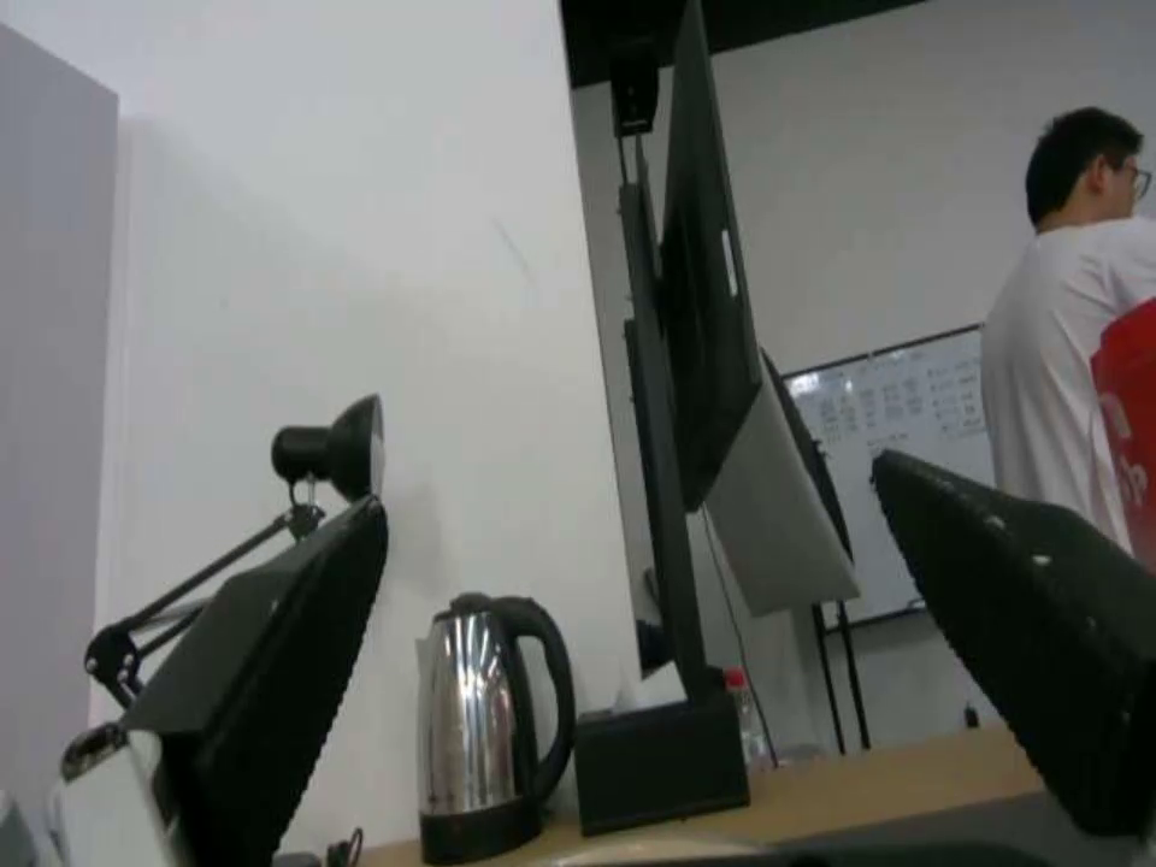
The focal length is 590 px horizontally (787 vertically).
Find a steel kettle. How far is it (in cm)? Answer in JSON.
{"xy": [483, 780], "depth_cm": 69.5}
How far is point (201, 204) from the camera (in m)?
0.970
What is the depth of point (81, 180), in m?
0.905
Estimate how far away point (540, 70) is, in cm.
97.6
